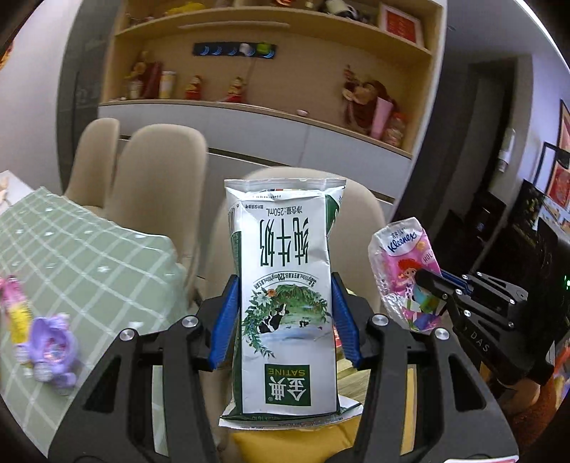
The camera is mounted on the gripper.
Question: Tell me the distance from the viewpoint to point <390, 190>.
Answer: 790 mm from the camera.

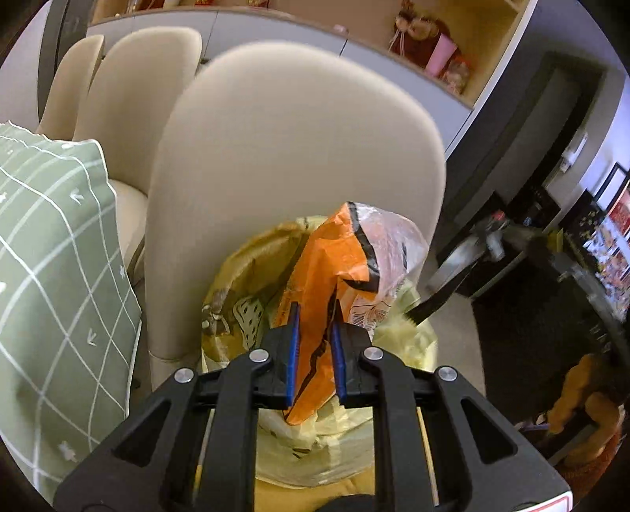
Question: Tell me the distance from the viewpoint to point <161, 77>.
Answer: 342 mm from the camera.

